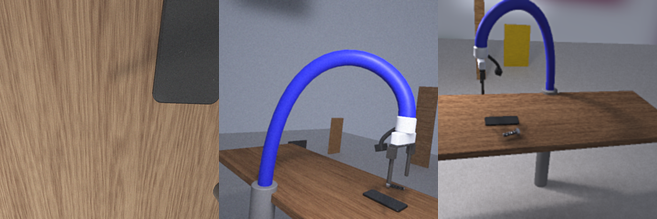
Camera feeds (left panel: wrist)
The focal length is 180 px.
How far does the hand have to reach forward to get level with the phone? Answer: Around 11.5 cm to go.
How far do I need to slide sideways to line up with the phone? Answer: Should be 8.2 cm to the right.
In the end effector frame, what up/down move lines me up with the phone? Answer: About 5.8 cm up.
